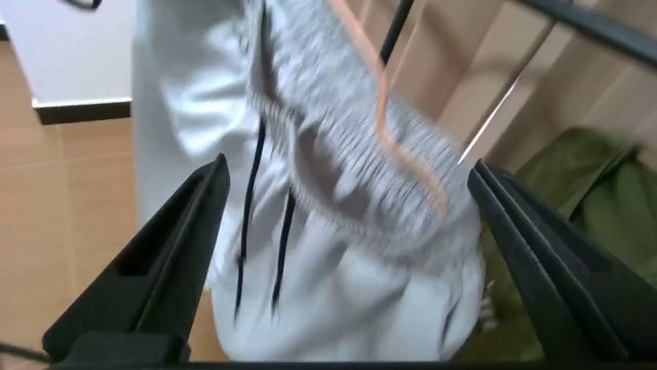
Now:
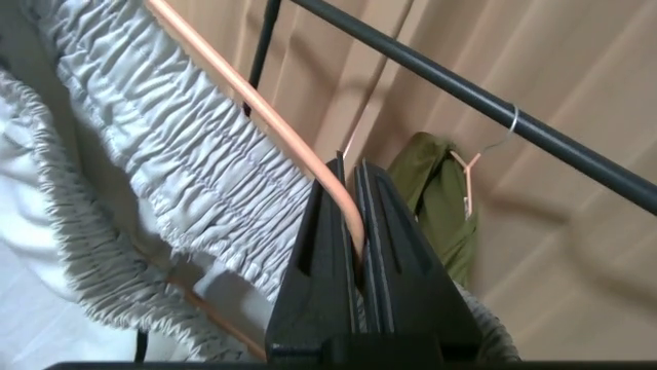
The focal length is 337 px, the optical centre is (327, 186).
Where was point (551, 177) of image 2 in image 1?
out of view
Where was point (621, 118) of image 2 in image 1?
out of view
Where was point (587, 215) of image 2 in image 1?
out of view
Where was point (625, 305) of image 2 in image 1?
out of view
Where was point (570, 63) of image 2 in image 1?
out of view
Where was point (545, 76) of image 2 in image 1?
out of view
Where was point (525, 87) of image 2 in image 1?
out of view
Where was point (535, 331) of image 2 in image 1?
out of view
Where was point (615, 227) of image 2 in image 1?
out of view
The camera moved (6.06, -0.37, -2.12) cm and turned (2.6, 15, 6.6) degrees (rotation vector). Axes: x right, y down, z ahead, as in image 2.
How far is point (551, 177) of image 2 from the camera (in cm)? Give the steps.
Same point in image 1: out of view, so can't triangulate
Depth ≈ 52.4 cm
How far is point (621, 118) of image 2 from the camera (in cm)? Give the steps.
Same point in image 1: out of view, so can't triangulate
Depth ≈ 45.6 cm
